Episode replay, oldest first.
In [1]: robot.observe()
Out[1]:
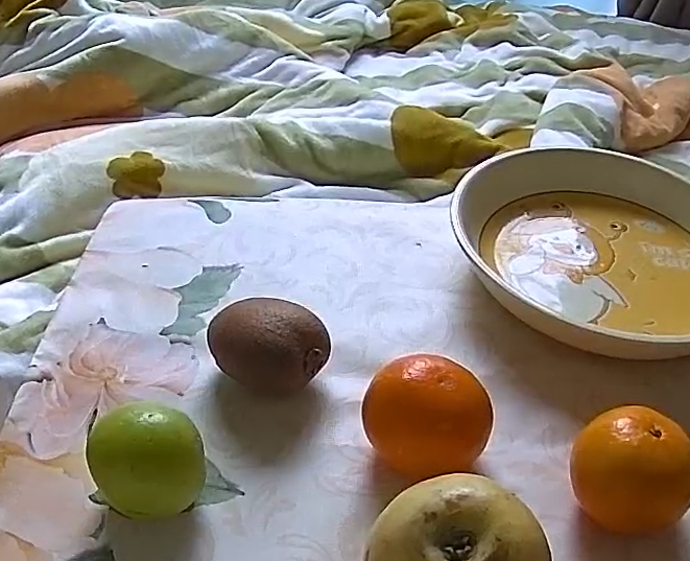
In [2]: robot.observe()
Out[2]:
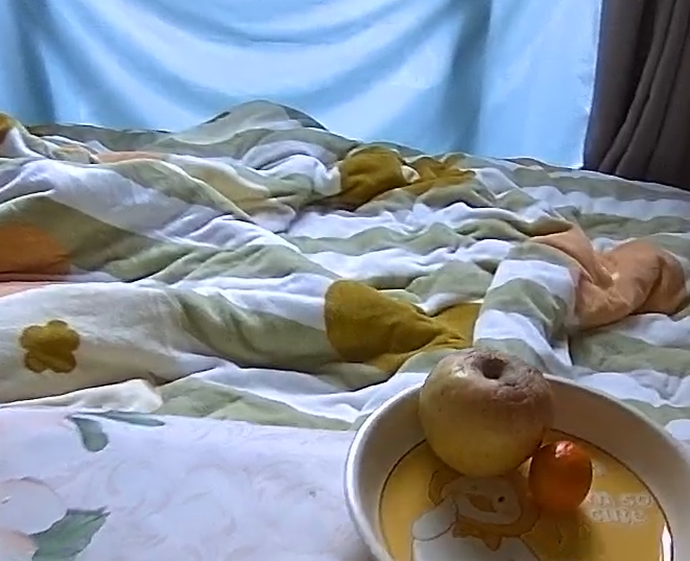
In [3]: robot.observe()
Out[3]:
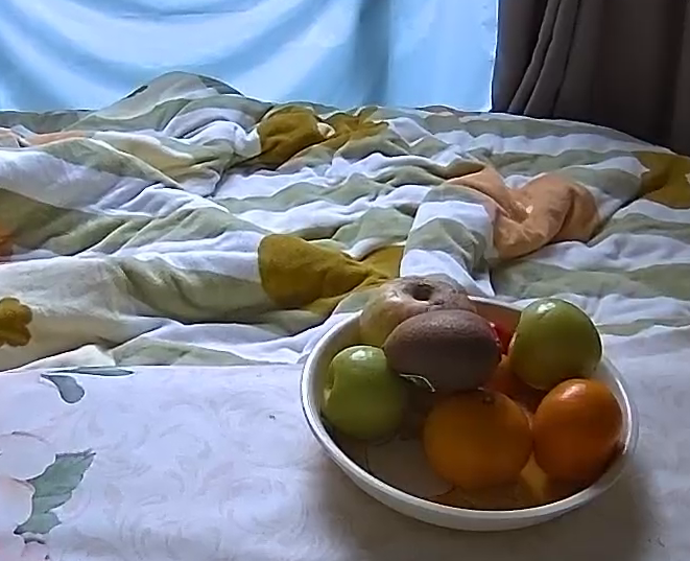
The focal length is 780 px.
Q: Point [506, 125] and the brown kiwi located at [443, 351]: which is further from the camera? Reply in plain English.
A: Looks like point [506, 125].
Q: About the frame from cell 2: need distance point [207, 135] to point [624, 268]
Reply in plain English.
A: Roughly 72.6 cm in a straight line.
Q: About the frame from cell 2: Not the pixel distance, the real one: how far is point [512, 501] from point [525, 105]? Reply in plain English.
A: The distance is about 132.4 cm.
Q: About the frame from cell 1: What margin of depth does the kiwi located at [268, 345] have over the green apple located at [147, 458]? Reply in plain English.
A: 5.9 cm behind.
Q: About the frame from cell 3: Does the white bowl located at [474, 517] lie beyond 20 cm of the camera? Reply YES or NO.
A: YES.
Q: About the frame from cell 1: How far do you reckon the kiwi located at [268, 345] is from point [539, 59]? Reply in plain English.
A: About 90.6 cm apart.
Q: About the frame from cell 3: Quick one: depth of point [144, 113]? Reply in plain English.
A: Estimated at 130.8 cm.
